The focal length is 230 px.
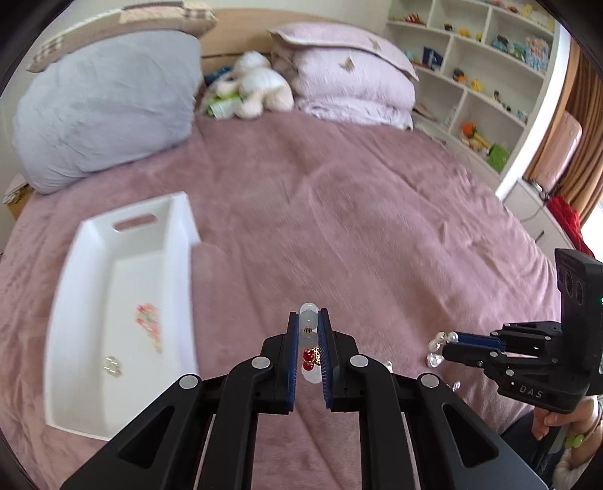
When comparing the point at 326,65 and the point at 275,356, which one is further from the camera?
the point at 326,65

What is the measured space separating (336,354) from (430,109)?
1521 mm

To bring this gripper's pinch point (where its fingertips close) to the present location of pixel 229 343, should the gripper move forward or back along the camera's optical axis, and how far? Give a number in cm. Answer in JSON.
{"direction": "forward", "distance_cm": 11.9}

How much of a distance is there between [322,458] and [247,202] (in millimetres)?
396

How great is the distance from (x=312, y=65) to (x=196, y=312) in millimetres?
815

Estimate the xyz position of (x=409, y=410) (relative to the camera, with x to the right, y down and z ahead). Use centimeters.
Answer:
(3.7, 5.3, 6.3)

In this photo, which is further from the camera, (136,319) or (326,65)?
(326,65)

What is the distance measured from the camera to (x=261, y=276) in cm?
30.7

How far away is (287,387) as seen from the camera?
69 mm

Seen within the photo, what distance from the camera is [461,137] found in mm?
862

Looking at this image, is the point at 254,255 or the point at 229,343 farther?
the point at 254,255

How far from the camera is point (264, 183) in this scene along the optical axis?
1.378 feet

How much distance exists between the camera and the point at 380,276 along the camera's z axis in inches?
12.54

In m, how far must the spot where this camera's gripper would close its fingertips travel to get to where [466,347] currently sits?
0.14

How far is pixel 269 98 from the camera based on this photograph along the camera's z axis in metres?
0.64

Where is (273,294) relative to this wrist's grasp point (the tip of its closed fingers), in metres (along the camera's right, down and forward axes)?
(-0.039, 0.009, 0.162)

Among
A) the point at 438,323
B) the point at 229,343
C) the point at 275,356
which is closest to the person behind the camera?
the point at 275,356

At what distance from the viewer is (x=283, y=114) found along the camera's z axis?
632 millimetres

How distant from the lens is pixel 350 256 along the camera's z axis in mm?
334

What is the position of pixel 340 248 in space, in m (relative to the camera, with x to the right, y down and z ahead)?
(0.054, -0.018, 0.342)

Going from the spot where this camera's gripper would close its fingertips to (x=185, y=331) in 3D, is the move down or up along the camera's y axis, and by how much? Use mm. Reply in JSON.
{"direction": "down", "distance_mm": 42}

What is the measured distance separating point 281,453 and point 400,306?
0.782 feet

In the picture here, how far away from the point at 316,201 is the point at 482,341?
33.4 cm

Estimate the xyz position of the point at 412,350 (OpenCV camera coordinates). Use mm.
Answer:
(138, 115, 256)

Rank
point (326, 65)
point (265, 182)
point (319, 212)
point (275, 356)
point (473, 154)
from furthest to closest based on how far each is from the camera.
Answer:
1. point (473, 154)
2. point (326, 65)
3. point (265, 182)
4. point (319, 212)
5. point (275, 356)

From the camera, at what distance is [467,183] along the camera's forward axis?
67.3 centimetres

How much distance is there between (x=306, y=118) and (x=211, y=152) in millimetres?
332
